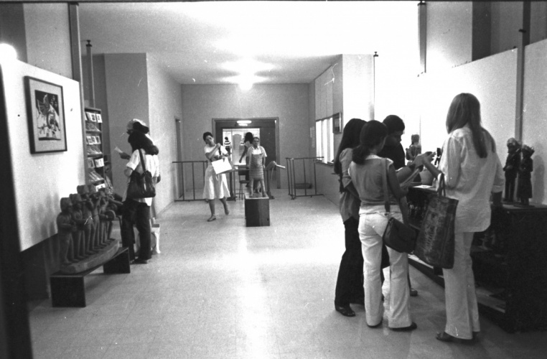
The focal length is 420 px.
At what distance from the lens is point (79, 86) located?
14.0 feet

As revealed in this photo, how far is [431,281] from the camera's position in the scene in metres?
3.67

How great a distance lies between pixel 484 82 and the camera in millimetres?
3213

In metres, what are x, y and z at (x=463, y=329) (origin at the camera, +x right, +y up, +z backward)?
(1.11, -0.88, -2.44)

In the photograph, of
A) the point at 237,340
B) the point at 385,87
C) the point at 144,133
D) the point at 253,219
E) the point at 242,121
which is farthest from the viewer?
the point at 242,121

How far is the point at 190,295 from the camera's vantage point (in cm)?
345

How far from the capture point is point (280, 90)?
11.6 meters

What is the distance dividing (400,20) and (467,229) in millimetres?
3746

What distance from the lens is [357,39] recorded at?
6.51 m

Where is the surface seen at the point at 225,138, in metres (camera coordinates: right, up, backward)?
(-1.37, 1.16, -11.90)

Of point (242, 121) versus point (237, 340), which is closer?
point (237, 340)

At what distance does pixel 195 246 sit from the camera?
5164 mm

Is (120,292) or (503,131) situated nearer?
(503,131)

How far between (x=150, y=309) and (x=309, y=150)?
8.98 meters

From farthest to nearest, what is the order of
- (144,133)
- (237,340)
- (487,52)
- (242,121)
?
(242,121), (144,133), (487,52), (237,340)

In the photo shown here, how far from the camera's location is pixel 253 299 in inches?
131

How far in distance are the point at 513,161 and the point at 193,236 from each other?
4.14 meters

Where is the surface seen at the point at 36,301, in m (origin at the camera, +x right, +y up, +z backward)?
(-1.94, -0.99, -3.39)

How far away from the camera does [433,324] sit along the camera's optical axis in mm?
2760

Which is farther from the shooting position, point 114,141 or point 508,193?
point 114,141

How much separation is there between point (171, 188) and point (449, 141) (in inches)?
296

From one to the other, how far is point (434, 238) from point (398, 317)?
64 centimetres

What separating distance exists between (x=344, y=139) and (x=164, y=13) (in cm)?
324
